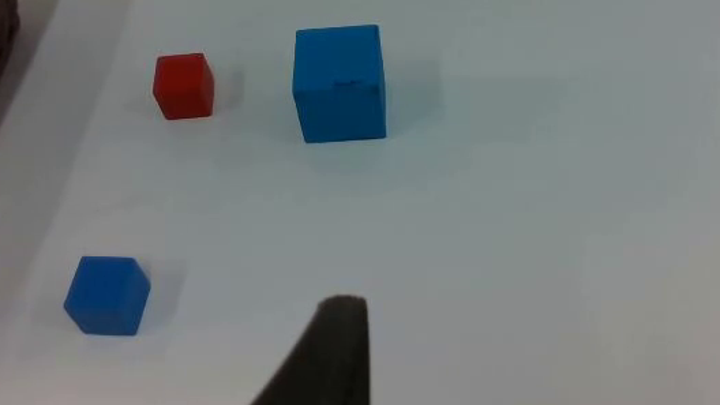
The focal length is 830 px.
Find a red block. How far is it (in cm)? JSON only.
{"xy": [184, 85], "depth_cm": 50.1}
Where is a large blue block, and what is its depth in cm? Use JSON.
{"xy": [338, 83], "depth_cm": 46.4}
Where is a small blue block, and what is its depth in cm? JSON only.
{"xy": [107, 295], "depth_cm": 41.2}
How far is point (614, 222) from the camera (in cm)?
45.3
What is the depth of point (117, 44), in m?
0.568
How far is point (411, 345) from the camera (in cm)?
41.3
